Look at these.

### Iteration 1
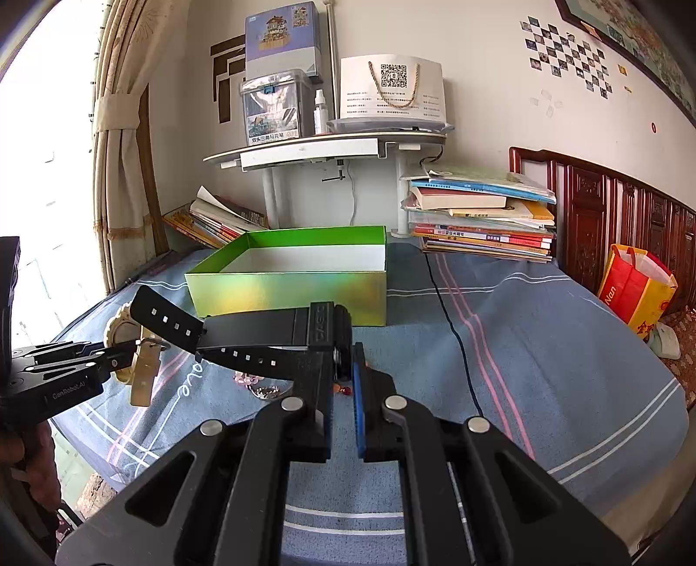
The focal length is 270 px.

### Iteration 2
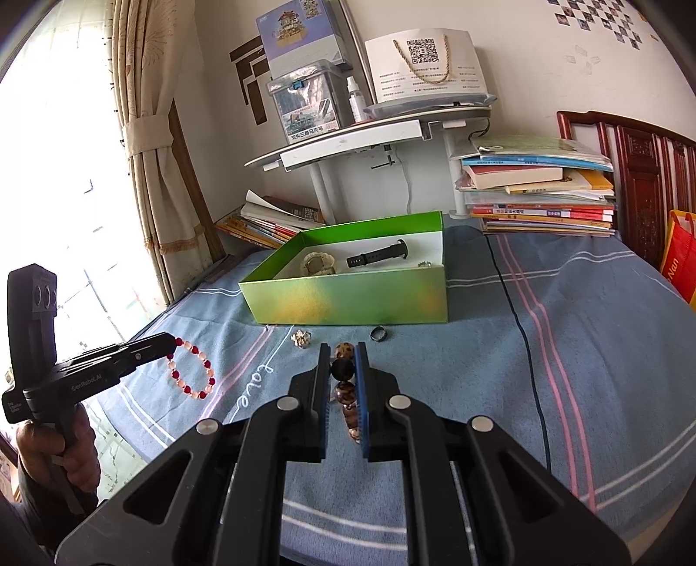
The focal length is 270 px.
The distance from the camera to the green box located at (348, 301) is 313 millimetres.
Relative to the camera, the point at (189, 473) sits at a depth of 41 millimetres.
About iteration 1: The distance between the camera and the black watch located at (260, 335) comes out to 122 millimetres.
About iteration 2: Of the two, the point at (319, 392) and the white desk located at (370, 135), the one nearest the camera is the point at (319, 392).
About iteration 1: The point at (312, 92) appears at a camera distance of 498 millimetres.
